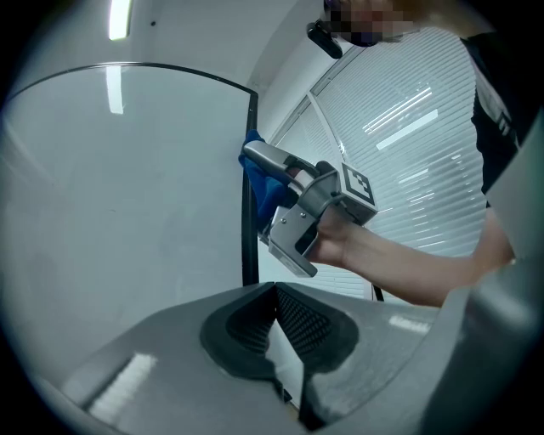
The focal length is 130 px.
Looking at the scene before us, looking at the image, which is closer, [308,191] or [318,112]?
[308,191]

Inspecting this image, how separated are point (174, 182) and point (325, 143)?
730 millimetres

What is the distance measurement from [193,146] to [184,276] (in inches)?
6.69

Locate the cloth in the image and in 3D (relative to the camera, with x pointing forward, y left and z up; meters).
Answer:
(257,183), at (0.157, 0.020, 0.041)

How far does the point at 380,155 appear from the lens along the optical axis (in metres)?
0.39

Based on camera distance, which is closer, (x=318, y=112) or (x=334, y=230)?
(x=334, y=230)

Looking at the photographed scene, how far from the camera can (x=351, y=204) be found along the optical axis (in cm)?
13.6

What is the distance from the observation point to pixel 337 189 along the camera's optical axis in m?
0.13

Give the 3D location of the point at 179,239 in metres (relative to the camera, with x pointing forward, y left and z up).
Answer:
(0.123, 0.103, -0.026)

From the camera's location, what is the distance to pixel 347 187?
0.13 metres

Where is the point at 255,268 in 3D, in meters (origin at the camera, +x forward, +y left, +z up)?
(0.153, 0.022, -0.066)

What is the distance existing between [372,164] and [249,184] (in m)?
0.52

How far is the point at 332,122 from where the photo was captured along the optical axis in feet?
1.87

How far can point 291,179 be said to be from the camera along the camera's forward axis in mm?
146

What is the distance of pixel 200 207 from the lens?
0.465ft

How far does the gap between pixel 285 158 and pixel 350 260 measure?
146mm

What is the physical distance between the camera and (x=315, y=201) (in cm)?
12.5
